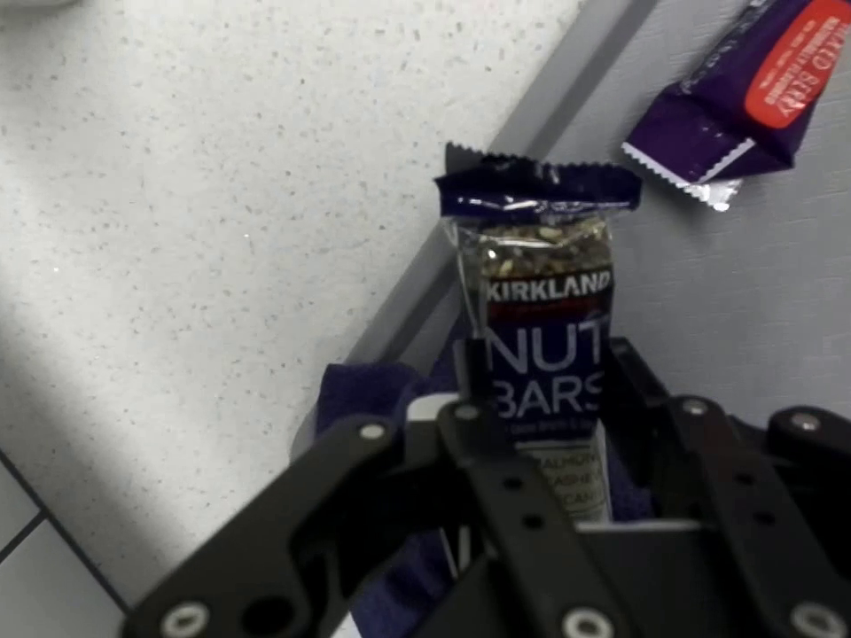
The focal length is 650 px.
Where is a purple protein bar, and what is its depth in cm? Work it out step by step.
Location: (717, 134)
Endpoints: (710, 54), (809, 123)
Size in pixels = sqrt((809 - 710)**2 + (123 - 54)**2) = 121 px
Physical size ~ 3.7 cm
Distance = focal length * physical size / size in pixels = 650 * 3.7 / 121 = 19.9 cm
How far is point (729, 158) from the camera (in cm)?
20.7
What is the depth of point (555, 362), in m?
0.15
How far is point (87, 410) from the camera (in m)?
0.34
